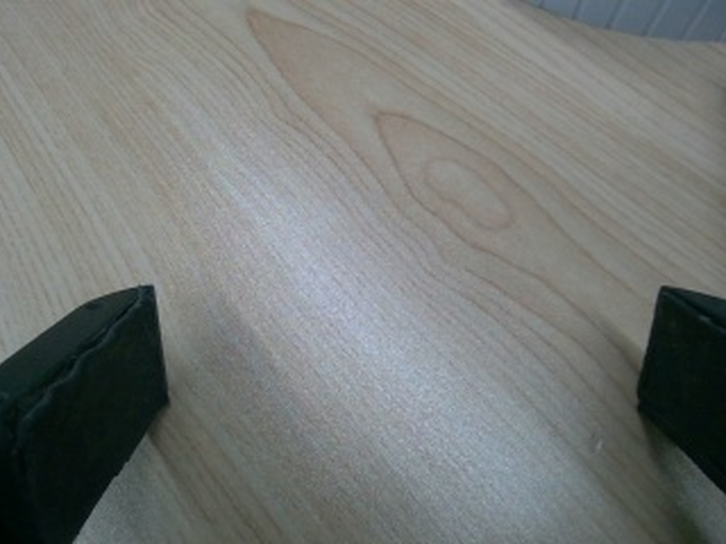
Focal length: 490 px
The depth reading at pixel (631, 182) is 11.9 cm.
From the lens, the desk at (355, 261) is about 10.9 cm away.
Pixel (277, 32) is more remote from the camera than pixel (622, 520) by 5.8 cm.
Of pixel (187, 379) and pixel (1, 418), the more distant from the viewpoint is pixel (187, 379).
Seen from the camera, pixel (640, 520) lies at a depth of 8.5 cm.
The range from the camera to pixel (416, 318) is 10.2 cm.
